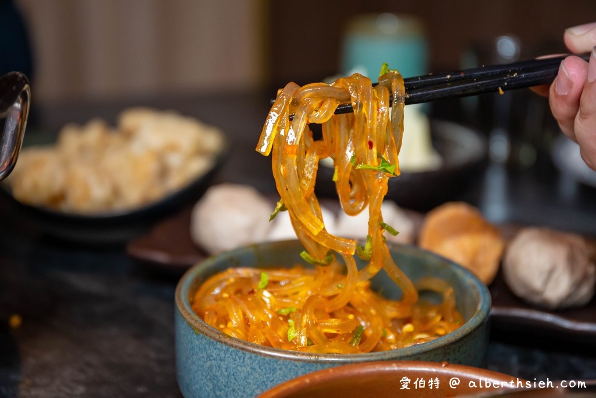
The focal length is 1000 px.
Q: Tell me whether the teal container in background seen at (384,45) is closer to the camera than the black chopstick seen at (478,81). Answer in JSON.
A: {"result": false}
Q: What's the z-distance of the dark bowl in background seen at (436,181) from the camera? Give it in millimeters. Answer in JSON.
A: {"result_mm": 603}
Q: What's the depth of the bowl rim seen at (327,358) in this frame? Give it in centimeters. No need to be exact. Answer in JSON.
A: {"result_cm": 36}
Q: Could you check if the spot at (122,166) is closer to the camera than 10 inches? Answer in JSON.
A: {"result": false}
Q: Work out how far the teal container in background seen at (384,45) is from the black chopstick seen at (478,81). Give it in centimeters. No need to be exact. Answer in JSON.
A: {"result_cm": 48}
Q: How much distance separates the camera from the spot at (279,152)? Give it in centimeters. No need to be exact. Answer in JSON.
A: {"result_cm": 40}
